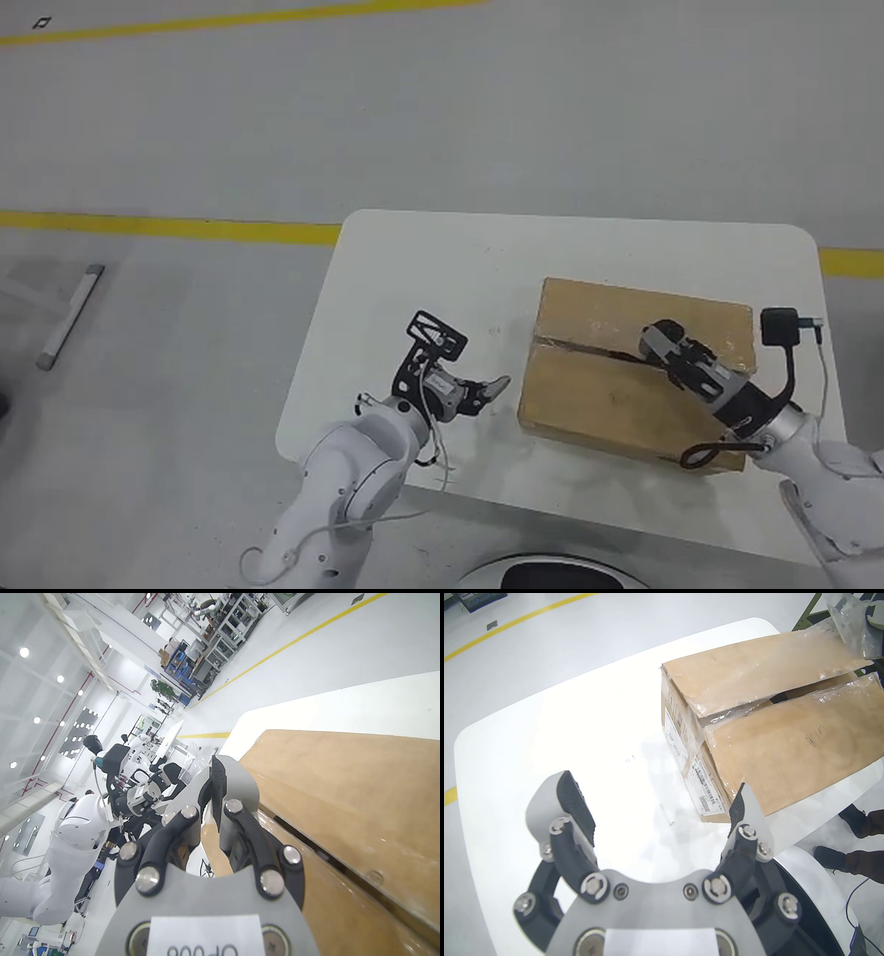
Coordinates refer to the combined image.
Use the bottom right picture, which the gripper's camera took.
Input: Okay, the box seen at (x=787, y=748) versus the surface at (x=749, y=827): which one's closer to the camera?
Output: The surface at (x=749, y=827)
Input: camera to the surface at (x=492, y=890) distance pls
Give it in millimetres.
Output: About 302 millimetres
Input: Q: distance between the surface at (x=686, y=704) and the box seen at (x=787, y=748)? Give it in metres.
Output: About 0.135 metres
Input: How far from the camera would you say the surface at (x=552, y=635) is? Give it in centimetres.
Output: About 130.0 centimetres
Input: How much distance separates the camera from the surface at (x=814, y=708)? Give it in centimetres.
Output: About 20.8 centimetres
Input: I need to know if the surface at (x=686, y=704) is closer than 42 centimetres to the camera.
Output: Yes
